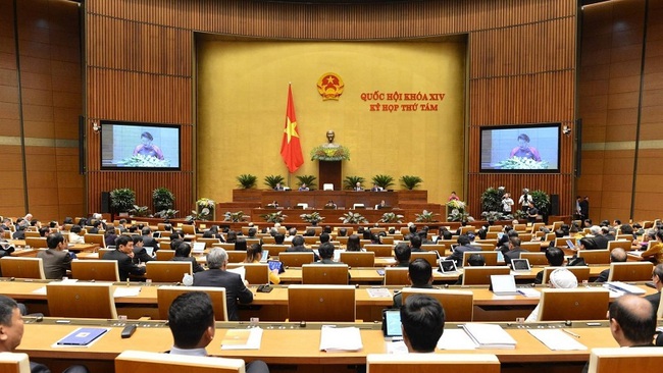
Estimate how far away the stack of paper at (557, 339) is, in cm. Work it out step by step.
Endpoints: (527, 330), (587, 348)
Real size ~ 35.4 cm
Size in pixels = sqrt((587 - 527)**2 + (348 - 330)**2) = 63 px
Focal length ~ 480 px
Depth = focal length * real size / size in pixels = 480 * 35.4 / 63 = 269.7 cm
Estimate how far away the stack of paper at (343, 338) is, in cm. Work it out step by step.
Endpoints: (320, 338), (362, 340)
Real size ~ 23.7 cm
Size in pixels = sqrt((362 - 320)**2 + (340 - 338)**2) = 42 px
Depth = focal length * real size / size in pixels = 480 * 23.7 / 42 = 270.9 cm
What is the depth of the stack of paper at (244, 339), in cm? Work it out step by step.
Endpoints: (221, 341), (261, 341)
Real size ~ 22.8 cm
Size in pixels = 261 - 221 = 40 px
Depth = focal length * real size / size in pixels = 480 * 22.8 / 40 = 273.6 cm
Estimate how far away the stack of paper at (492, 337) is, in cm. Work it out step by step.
Endpoints: (463, 325), (516, 344)
Real size ~ 31.9 cm
Size in pixels = sqrt((516 - 463)**2 + (344 - 325)**2) = 56 px
Depth = focal length * real size / size in pixels = 480 * 31.9 / 56 = 273.4 cm
